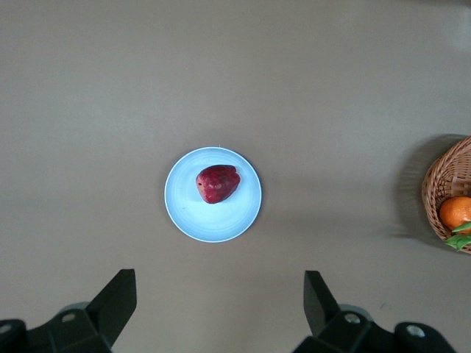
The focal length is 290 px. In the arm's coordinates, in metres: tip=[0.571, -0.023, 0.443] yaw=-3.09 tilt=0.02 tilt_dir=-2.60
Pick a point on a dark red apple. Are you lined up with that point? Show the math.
Dark red apple: at (218, 180)
Where the gripper would land: (228, 196)
Offset right in the picture: about -0.018 m
Offset up in the picture: about 0.033 m
Picture right, in the arm's axes = (cos(yaw), sin(yaw)) = (cos(-3.09), sin(-3.09)) = (-0.999, -0.052)
Picture up, in the arm's axes = (-sin(yaw), cos(yaw)) = (0.052, -0.999)
Move = offset right * picture right + offset up * picture up = -0.018 * (-0.999, -0.052) + 0.033 * (0.052, -0.999) = (0.020, -0.032) m
Goal = tip + move = (0.571, -0.023) + (0.020, -0.032) = (0.591, -0.055) m
Distance to move = sqrt(0.020^2 + (-0.032)^2) = 0.038 m
Lined up (within 0.02 m)? 0.038 >= 0.02, so no
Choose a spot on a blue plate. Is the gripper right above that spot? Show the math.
Blue plate: at (218, 222)
Where the gripper would land: (228, 196)
Offset right in the picture: about -0.024 m
Offset up in the picture: about -0.062 m
Picture right, in the arm's axes = (cos(yaw), sin(yaw)) = (cos(-3.09), sin(-3.09)) = (-0.999, -0.052)
Picture up, in the arm's axes = (-sin(yaw), cos(yaw)) = (0.052, -0.999)
Move = offset right * picture right + offset up * picture up = -0.024 * (-0.999, -0.052) + (-0.062) * (0.052, -0.999) = (0.021, 0.063) m
Goal = tip + move = (0.571, -0.023) + (0.021, 0.063) = (0.592, 0.040) m
Distance to move = sqrt(0.021^2 + 0.063^2) = 0.066 m
Lined up (within 0.02 m)? 0.066 >= 0.02, so no
